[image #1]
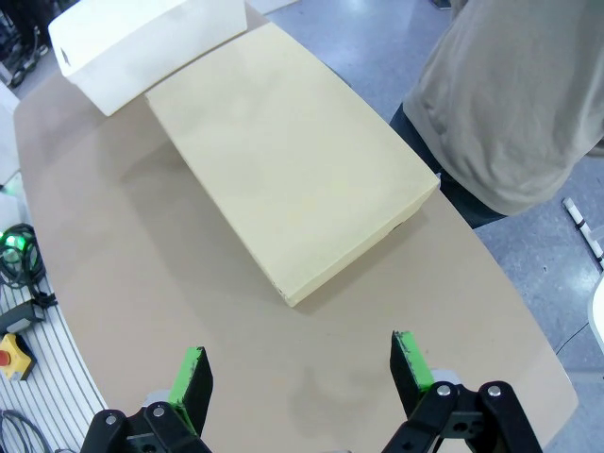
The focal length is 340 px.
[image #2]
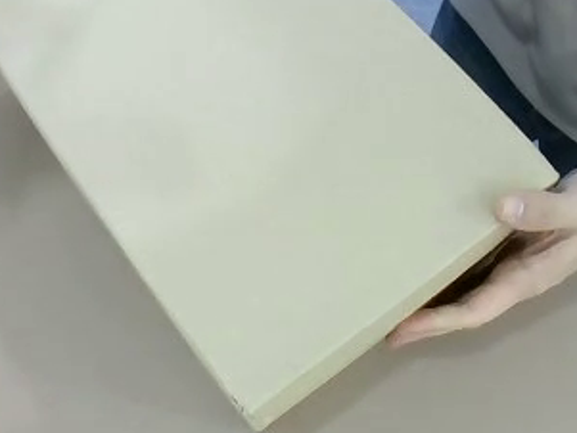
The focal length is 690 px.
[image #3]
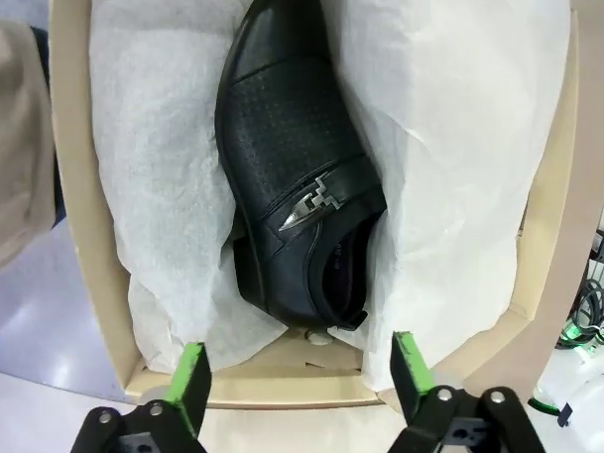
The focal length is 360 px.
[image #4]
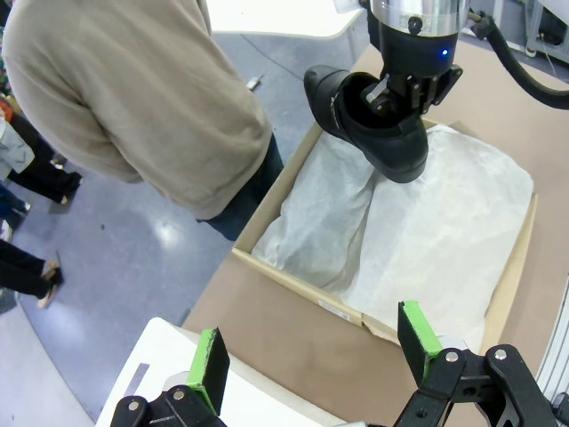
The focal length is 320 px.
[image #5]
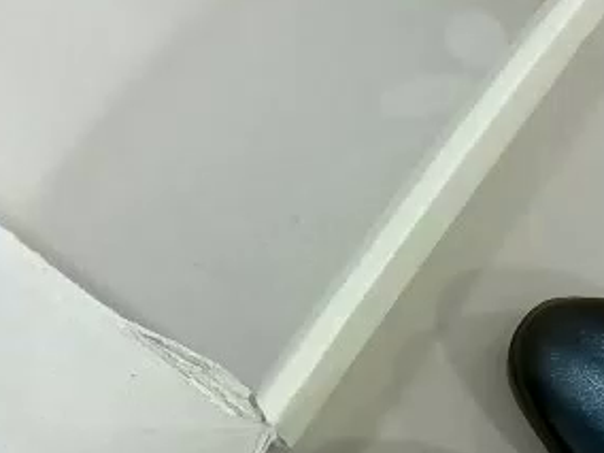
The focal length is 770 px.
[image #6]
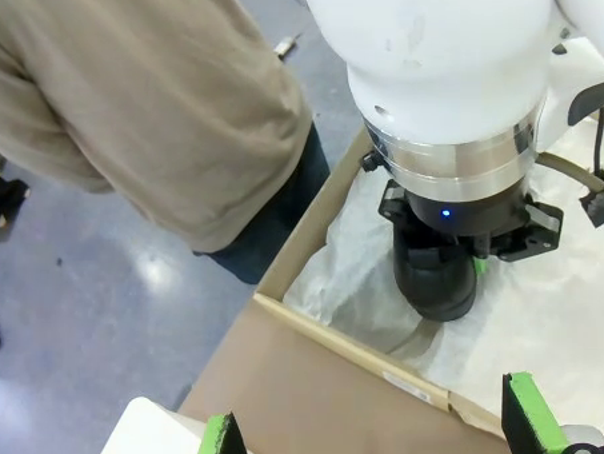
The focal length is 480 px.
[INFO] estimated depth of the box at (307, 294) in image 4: 42.8 cm.
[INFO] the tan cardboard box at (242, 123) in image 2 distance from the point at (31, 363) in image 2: 22.8 cm.
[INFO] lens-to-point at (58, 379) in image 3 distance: 167.8 cm.
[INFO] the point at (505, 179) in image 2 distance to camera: 36.7 cm.
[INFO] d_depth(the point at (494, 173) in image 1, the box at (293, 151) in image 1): 12.6 cm.
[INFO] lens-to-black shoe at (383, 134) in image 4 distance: 34.5 cm.
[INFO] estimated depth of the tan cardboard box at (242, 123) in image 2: 38.3 cm.
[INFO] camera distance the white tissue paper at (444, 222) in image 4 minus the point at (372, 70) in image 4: -28.1 cm.
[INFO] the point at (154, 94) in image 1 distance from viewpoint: 41.0 cm.
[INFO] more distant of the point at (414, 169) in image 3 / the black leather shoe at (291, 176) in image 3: The black leather shoe at (291, 176) in image 3.
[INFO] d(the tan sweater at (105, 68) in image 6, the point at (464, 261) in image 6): 39.4 cm.
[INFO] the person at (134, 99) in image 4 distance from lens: 43.9 cm.
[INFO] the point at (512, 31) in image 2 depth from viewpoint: 61.4 cm.
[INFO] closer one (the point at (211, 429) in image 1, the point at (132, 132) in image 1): The point at (211, 429) in image 1.
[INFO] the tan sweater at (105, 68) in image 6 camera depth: 45.9 cm.
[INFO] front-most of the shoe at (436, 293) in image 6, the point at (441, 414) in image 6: The shoe at (436, 293) in image 6.
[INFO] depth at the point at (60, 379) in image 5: 26.4 cm.
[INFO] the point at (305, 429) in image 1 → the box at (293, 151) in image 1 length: 35.0 cm.
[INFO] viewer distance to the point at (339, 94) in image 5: 29.6 cm.
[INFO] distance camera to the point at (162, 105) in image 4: 47.7 cm.
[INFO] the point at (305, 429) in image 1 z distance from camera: 40.1 cm.
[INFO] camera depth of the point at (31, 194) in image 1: 52.0 cm.
